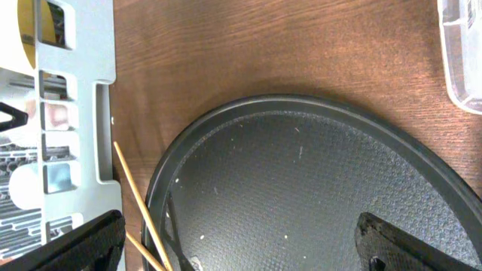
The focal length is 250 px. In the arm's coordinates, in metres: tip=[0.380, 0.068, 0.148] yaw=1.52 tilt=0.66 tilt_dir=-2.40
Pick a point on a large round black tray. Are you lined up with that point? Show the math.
Large round black tray: at (301, 173)
Going straight down, the gripper lands at: (318, 175)
Offset right in the image ≈ -0.016 m
Offset up in the image ≈ 0.000 m
Image right, in the arm's axes = (cos(yaw), sin(yaw)) = (cos(1.52), sin(1.52)) = (0.051, 0.999)
Image up, in the arm's axes = (-sin(yaw), cos(yaw)) = (-0.999, 0.051)
Move = offset right · image right + offset up · image up = -0.016 · (0.051, 0.999) + 0.000 · (-0.999, 0.051) = (-0.001, -0.016) m
Target = tip + move = (0.380, 0.068) + (-0.001, -0.016) = (0.379, 0.052) m
Length of the move = √((-0.001)² + (-0.016)²) = 0.016 m
Lined up (within 0.02 m)? 0.016 < 0.02, so yes
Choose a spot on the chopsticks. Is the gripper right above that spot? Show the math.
Chopsticks: at (132, 188)
Going straight down, the gripper lands at: (318, 175)
Offset right in the image ≈ -0.248 m
Offset up in the image ≈ -0.039 m
Image right, in the arm's axes = (cos(yaw), sin(yaw)) = (cos(1.52), sin(1.52)) = (0.051, 0.999)
Image up, in the arm's axes = (-sin(yaw), cos(yaw)) = (-0.999, 0.051)
Move = offset right · image right + offset up · image up = -0.248 · (0.051, 0.999) + (-0.039) · (-0.999, 0.051) = (0.026, -0.250) m
Target = tip + move = (0.380, 0.068) + (0.026, -0.250) = (0.406, -0.182) m
Length of the move = √(0.026² + (-0.250)²) = 0.251 m
Lined up (within 0.02 m)? 0.251 ≥ 0.02, so no
